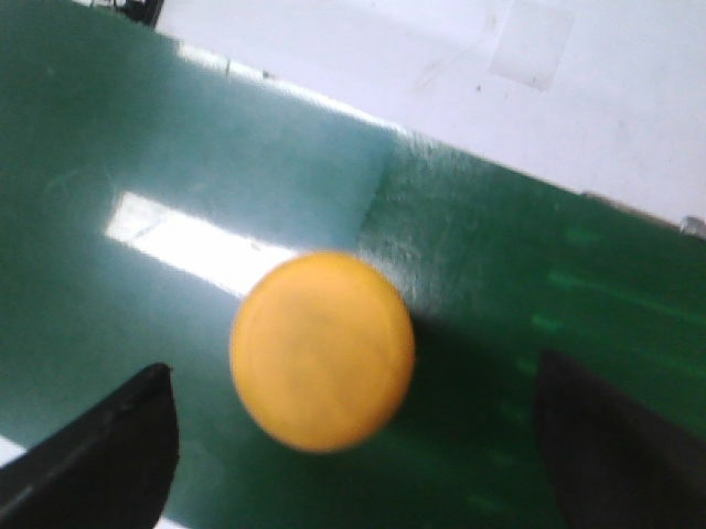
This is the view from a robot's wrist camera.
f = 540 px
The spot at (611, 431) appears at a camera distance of 8.6 cm.
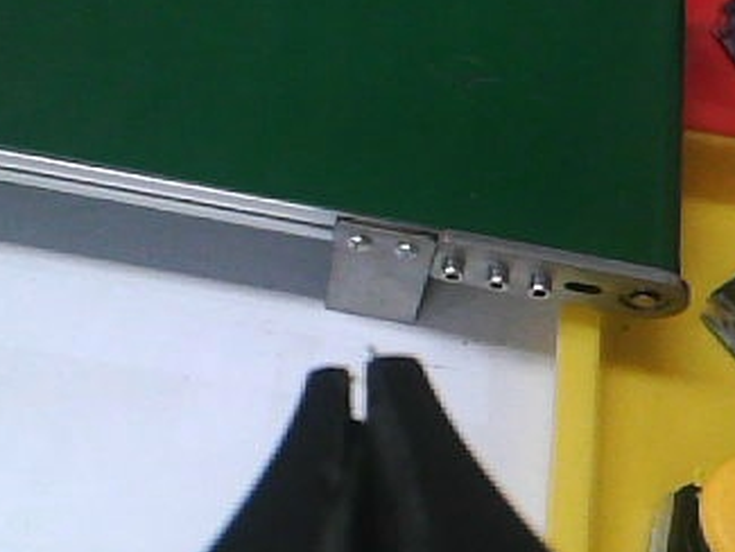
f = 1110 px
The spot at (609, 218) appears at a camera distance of 35.9 cm.
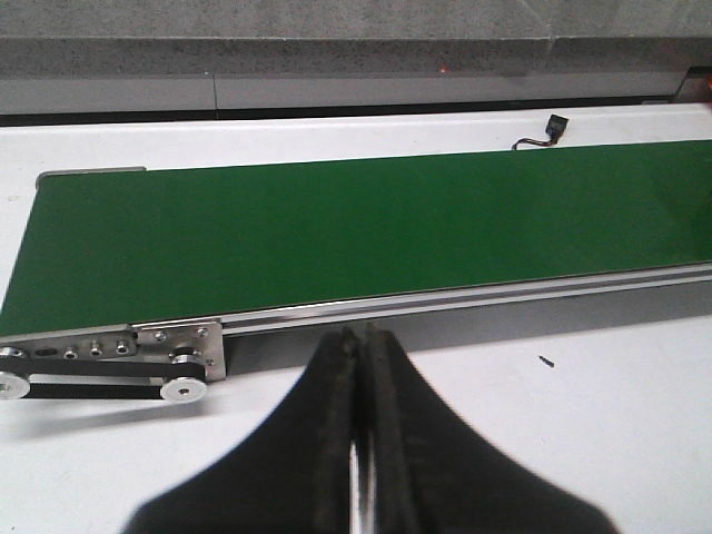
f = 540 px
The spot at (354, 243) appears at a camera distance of 39.6 cm.
